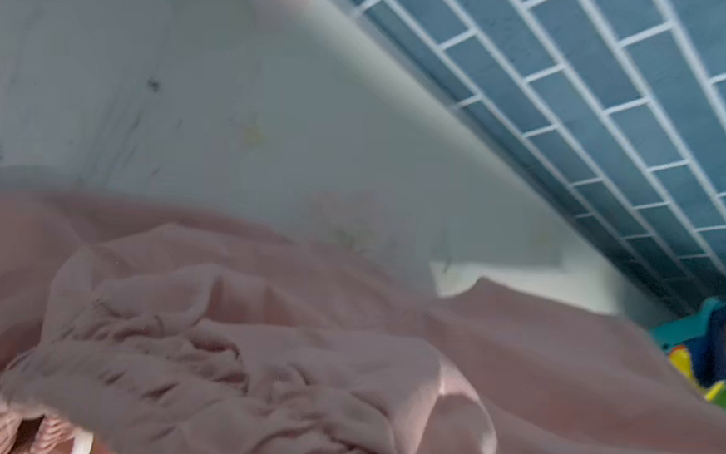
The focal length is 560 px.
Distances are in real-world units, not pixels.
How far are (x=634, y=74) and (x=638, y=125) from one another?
0.065 meters

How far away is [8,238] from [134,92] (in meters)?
0.100

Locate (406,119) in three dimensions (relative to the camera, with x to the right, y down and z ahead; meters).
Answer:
(0.036, -0.076, 0.460)

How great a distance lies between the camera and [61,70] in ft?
0.989

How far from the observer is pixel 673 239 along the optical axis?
2.067ft

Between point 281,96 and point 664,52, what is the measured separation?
0.883ft

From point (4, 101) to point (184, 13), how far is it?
11.0 centimetres

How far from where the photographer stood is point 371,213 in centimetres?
42.5

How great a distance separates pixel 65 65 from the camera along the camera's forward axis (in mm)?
303

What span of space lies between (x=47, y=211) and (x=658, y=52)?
1.296 ft

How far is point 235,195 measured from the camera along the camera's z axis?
1.161 ft

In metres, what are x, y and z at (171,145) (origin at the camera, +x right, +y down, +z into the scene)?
(-0.107, -0.040, 0.332)

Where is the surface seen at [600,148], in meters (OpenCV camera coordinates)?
(0.222, -0.064, 0.520)

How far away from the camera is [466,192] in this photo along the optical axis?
50.1 centimetres

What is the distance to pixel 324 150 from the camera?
0.403 m

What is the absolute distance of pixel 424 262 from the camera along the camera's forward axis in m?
0.456

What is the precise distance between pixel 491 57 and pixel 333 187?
6.48 inches

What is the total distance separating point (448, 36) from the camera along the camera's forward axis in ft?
1.452
